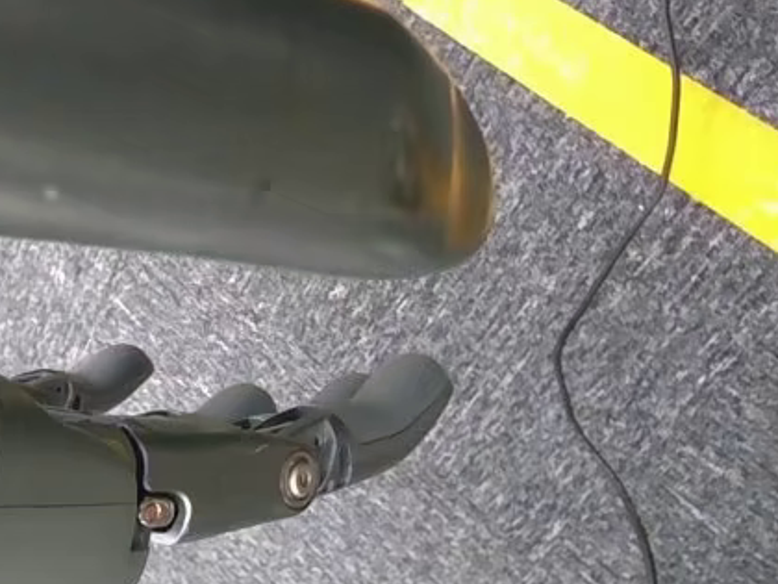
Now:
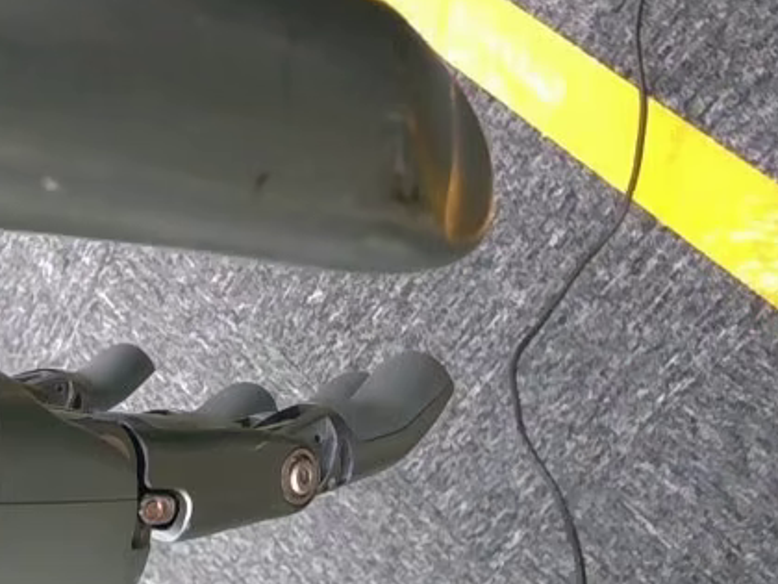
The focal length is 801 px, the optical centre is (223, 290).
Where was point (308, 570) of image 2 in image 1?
[340, 570]
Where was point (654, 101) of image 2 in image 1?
[684, 74]
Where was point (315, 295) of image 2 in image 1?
[337, 291]
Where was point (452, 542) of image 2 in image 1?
[490, 536]
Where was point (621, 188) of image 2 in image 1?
[652, 165]
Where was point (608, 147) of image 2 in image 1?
[636, 124]
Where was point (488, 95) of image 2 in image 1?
[508, 78]
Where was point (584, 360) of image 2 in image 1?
[619, 344]
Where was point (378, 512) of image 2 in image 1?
[411, 509]
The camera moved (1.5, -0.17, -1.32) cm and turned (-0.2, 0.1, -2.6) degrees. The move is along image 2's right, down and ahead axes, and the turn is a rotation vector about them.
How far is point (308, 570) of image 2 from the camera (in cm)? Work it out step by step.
Match in image 1: (340, 570)
Lens distortion: small
With the camera's turn undone = (340, 570) rotated by (0.2, -0.1, 2.6) degrees = (326, 572)
Shift in x = 326 - 308 = 18 px
Pixels from centre = 326 - 223 = 103 px
Depth = (focal length * move right - pixels from centre * move ahead) / shift = (801 * 1.5 - 103 * (-1.32)) / 18 = (1201.5 - (-135.96)) / 18 = 1337.46 / 18 = 74.3 cm
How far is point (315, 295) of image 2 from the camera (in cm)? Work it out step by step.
Match in image 1: (337, 291)
Lens distortion: small
With the camera's turn undone = (337, 291) rotated by (0.2, -0.1, 2.6) degrees = (335, 293)
Shift in x = 335 - 315 = 20 px
Pixels from centre = 335 - 223 = 112 px
Depth = (focal length * move right - pixels from centre * move ahead) / shift = (801 * 1.5 - 112 * (-1.32)) / 20 = (1201.5 - (-147.84)) / 20 = 1349.34 / 20 = 67.5 cm
